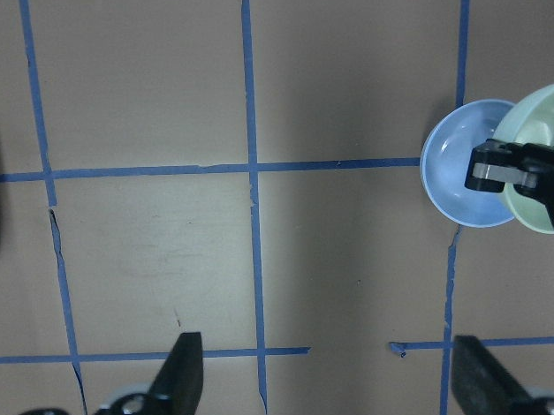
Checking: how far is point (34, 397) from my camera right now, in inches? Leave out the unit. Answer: 21.6
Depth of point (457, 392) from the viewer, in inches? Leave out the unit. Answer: 5.5
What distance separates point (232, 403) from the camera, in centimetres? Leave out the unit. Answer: 55.0
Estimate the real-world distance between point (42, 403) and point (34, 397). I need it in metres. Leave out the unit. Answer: 0.013
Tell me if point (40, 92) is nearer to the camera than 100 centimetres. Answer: Yes
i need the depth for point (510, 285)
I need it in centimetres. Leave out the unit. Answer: 51.5
